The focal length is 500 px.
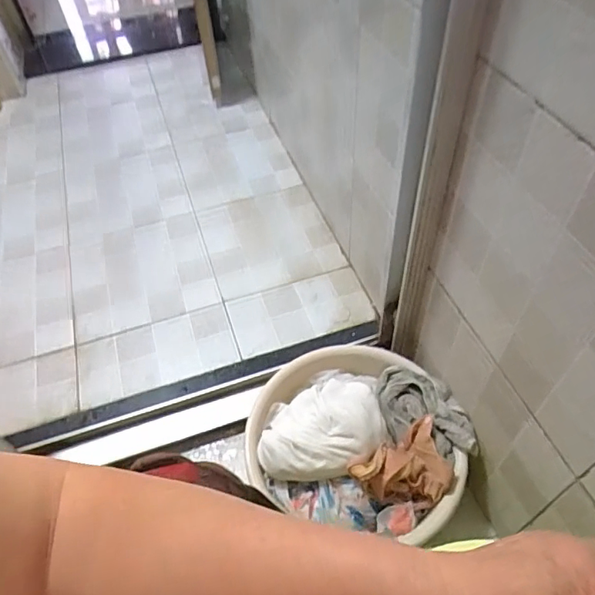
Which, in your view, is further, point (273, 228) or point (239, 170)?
point (239, 170)

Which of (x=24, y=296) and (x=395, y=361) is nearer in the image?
(x=395, y=361)

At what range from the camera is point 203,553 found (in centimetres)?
26.1

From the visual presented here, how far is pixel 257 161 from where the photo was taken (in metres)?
1.35

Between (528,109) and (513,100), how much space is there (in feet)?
0.06

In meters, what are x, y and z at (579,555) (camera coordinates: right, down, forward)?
(0.139, 0.127, 0.245)

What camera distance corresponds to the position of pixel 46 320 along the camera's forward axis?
1.01 meters

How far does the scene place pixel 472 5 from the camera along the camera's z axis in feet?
1.49

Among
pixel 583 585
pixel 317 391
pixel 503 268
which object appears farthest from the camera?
pixel 317 391

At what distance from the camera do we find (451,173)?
1.918 feet

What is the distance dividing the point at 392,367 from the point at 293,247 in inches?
17.39

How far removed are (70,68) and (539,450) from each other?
85.22 inches

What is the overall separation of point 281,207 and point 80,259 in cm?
51.2

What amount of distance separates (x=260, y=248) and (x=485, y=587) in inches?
38.58

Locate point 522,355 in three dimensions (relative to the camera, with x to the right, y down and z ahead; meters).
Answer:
(0.257, 0.066, 0.567)

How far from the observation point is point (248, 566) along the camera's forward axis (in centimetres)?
25.8

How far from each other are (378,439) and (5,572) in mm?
528

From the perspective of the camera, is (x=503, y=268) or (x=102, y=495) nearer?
(x=102, y=495)

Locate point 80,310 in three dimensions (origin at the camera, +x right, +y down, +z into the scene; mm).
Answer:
(-450, 26, 1028)

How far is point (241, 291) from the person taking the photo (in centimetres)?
105.1

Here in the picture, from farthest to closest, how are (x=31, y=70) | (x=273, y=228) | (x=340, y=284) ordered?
(x=31, y=70) → (x=273, y=228) → (x=340, y=284)

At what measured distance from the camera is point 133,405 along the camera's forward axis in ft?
2.86

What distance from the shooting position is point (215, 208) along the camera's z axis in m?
1.26
